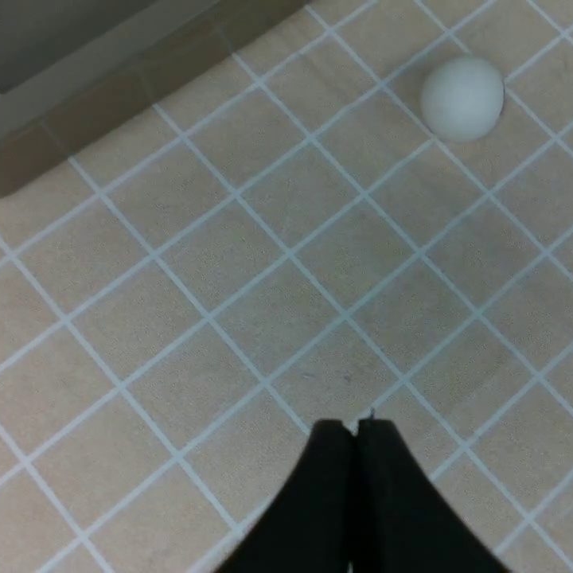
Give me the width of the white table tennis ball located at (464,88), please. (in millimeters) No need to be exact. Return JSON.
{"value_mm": 38}
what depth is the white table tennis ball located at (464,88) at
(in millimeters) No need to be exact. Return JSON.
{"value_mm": 329}
